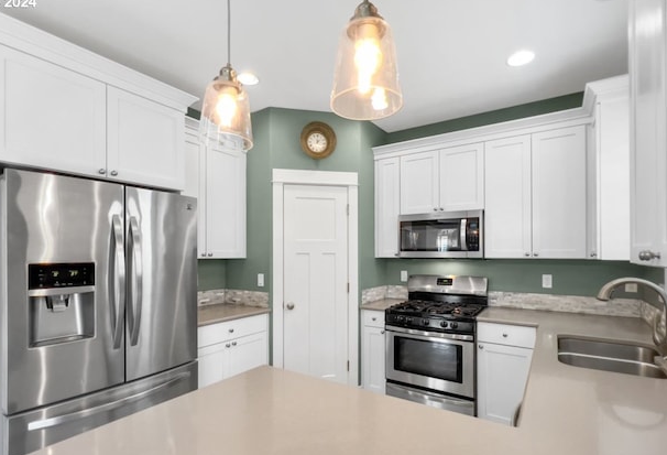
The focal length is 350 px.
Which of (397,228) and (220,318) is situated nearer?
(220,318)

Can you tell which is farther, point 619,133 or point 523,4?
point 619,133

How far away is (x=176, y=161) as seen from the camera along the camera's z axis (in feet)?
8.31

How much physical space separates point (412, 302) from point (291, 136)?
6.46 ft

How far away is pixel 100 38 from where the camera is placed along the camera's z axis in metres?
2.13

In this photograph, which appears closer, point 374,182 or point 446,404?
point 446,404

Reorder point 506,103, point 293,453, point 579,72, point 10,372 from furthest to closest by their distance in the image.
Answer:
point 506,103 → point 579,72 → point 10,372 → point 293,453

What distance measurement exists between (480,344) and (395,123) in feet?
7.42

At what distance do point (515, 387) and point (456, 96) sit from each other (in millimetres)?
2362

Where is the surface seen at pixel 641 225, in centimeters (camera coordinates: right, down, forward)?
(103, -1, 115)

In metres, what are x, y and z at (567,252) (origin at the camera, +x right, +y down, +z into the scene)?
(1.83, 0.20, 2.70)

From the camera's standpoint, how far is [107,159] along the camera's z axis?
2110 millimetres

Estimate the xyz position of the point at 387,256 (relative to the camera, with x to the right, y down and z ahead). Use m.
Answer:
(0.56, 0.29, 3.53)

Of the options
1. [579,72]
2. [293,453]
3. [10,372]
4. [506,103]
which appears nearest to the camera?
[293,453]

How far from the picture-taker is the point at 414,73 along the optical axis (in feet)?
8.48

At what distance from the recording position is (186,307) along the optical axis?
7.73 feet

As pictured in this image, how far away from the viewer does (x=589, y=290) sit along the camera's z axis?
2834 millimetres

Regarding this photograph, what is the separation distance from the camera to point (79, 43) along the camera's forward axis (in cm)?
219

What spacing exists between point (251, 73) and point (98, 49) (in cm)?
95

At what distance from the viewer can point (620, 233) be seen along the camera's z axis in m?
2.26

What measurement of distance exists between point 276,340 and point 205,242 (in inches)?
41.6

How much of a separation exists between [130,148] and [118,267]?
771 millimetres

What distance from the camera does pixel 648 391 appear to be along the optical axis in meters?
1.21
